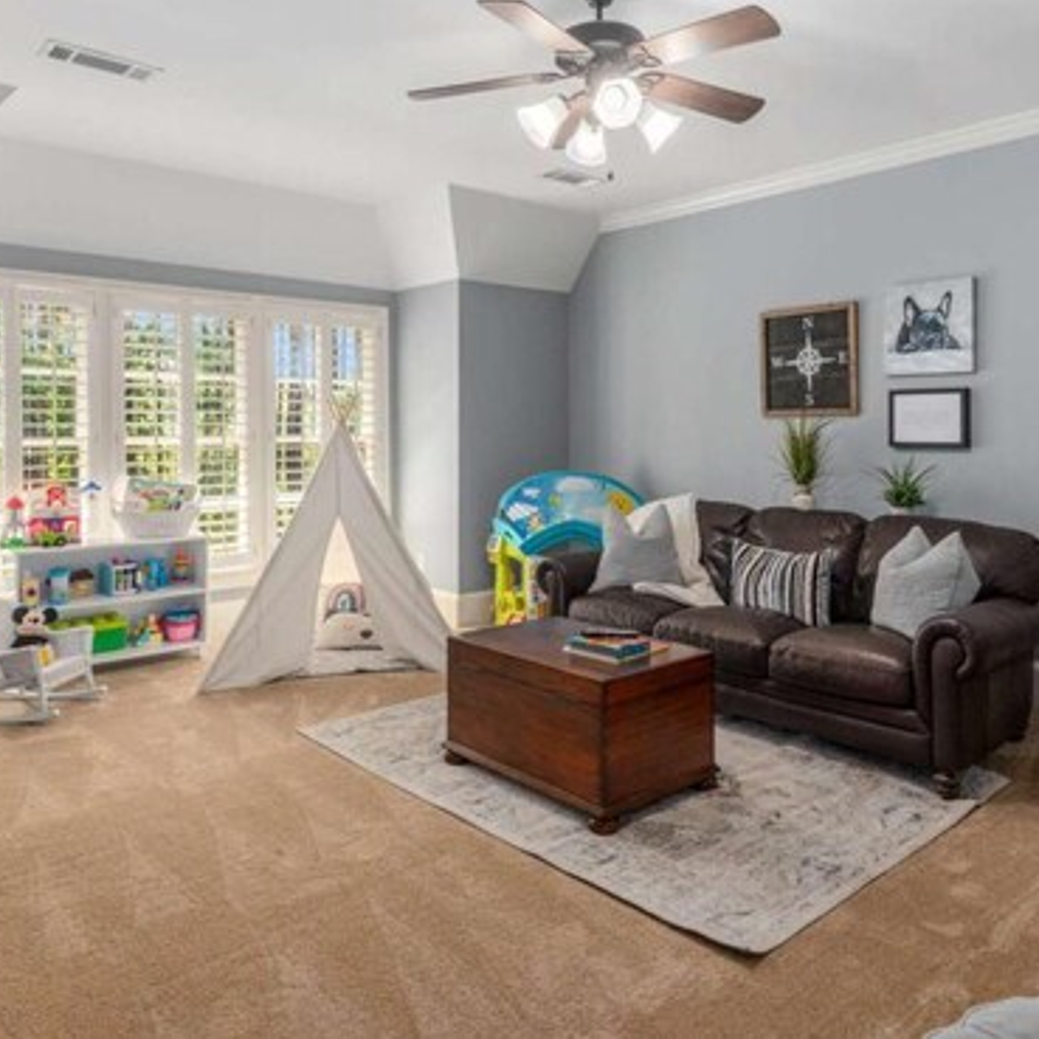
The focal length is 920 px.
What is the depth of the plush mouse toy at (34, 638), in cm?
461.7
